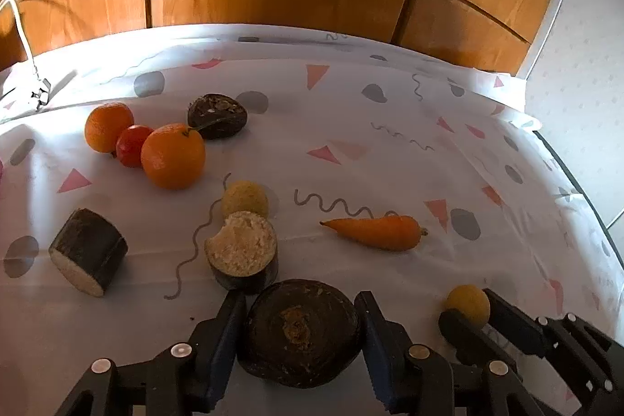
distance from camera to the small yellow fruit at (244, 197)?
=> From the viewpoint of this photo, the small yellow fruit at (244, 197) is 14.1 centimeters away.
Which is further into the scene, the tomato or the large dark round fruit at (301, 338)?
=> Given the tomato and the large dark round fruit at (301, 338), the farther one from the lens is the tomato.
Give the depth of the carrot relative to the camera.
=> In camera coordinates, the carrot has a depth of 15.3 centimeters.
I'm wondering whether the carrot is less wide than 0.72 centimeters. Write 1 for yes and 0 for no.
=> 0
